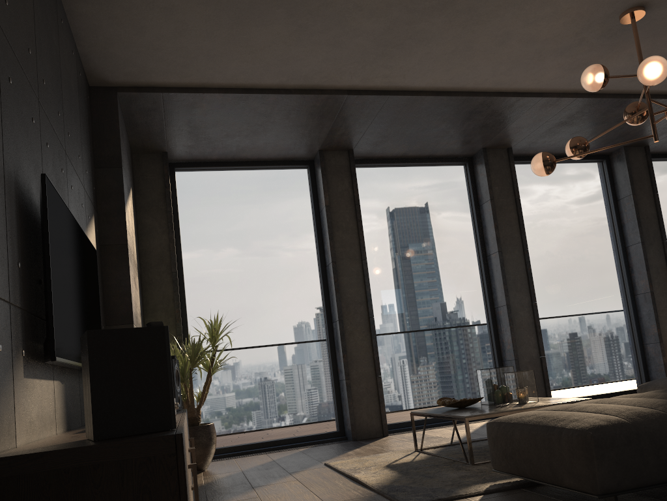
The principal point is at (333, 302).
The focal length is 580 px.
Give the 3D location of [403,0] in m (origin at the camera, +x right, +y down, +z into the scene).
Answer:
(0.46, -2.00, 3.82)

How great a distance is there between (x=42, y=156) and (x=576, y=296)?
238 inches

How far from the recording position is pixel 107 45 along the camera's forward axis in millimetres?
3925

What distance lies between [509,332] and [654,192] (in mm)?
2706

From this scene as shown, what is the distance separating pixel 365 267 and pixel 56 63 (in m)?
3.51

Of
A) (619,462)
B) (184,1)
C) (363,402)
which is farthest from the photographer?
(363,402)

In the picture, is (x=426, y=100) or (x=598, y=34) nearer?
(x=598, y=34)

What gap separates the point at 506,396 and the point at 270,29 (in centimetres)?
306

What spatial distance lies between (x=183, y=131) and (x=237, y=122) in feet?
1.66

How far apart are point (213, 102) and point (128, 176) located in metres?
0.96

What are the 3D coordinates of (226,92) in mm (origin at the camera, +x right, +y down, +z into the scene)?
(-868, -1701, 4659)

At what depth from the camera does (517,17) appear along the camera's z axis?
164 inches

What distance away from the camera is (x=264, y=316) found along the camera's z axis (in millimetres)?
5940

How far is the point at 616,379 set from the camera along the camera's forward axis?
6.84 m

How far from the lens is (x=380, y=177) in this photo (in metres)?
6.49

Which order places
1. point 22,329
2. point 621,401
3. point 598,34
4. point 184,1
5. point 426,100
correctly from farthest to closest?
point 426,100
point 598,34
point 184,1
point 621,401
point 22,329

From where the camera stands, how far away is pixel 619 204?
714 cm

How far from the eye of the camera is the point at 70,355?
7.87 ft

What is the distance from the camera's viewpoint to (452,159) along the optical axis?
6696 millimetres

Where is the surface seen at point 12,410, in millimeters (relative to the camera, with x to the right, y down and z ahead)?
(-1029, 344, 1846)

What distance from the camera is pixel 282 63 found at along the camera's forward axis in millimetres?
4403

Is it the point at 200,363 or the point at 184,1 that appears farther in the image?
the point at 200,363

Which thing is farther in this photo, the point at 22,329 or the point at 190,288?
the point at 190,288
